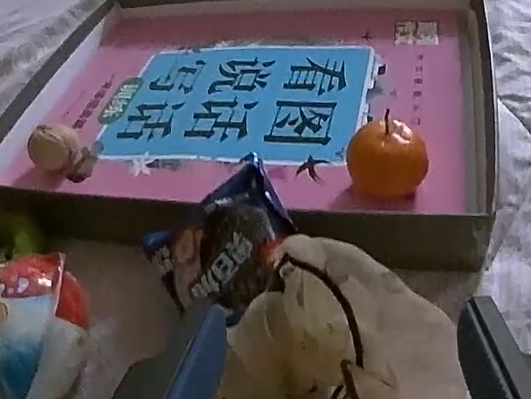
Prompt: After rotating the picture a whole turn, is the orange @ (x=387, y=157) on the right or left of the dark snack packet @ (x=222, y=253)?
Response: Right

Prompt: Where would you grab the orange @ (x=387, y=157), its right or left side, to pull it in toward the middle of the image?
Response: Left

